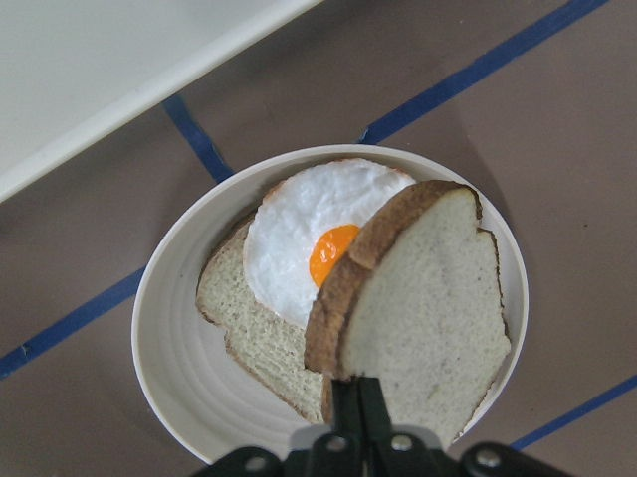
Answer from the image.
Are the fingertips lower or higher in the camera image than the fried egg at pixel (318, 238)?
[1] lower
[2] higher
1
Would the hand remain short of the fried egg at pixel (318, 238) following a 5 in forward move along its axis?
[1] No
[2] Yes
1
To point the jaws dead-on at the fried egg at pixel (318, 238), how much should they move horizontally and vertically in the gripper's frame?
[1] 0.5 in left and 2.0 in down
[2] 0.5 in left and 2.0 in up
2
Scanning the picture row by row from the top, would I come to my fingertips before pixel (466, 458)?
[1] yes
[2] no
1
